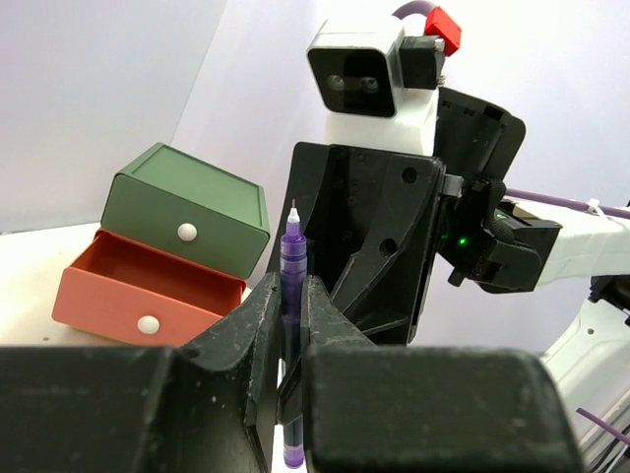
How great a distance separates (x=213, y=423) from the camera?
0.052m

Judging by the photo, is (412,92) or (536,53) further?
(536,53)

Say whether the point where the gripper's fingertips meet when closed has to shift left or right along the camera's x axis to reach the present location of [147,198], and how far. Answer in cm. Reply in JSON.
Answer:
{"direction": "left", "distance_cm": 17.5}

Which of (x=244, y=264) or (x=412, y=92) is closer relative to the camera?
(x=412, y=92)

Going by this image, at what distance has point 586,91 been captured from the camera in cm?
60.2

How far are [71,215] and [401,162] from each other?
757mm

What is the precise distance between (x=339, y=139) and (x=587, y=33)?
2.043 ft

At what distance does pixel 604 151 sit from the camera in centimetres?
60.7

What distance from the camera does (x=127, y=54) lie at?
667mm

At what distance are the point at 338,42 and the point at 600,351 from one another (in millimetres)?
431

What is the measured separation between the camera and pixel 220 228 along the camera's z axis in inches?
18.01

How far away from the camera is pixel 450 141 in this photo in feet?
0.780

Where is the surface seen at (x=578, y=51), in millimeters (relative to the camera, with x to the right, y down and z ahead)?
(423, -294, 597)

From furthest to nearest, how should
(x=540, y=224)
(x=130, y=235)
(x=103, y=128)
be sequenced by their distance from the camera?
1. (x=103, y=128)
2. (x=130, y=235)
3. (x=540, y=224)

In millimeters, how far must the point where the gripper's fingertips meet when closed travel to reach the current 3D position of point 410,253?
62

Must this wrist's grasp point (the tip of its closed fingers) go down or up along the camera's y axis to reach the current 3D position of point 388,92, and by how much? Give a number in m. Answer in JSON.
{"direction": "up", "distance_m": 0.085}

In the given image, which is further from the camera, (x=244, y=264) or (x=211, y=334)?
(x=244, y=264)

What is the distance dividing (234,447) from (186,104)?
0.906m

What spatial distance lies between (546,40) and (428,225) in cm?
62.5

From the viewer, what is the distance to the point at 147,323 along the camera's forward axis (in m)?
0.397

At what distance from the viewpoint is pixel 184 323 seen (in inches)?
15.99

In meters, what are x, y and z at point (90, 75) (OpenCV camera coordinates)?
(-0.356, -0.269, 0.625)

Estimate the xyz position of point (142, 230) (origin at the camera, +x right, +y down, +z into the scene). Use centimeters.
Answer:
(-19.2, -1.2, 44.7)

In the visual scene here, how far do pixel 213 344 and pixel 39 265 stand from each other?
2.006ft

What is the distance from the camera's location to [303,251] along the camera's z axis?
139 mm

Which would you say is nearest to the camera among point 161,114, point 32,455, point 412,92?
point 32,455

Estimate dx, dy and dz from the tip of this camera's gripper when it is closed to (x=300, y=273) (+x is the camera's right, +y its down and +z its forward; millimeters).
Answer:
(3, -5, -10)
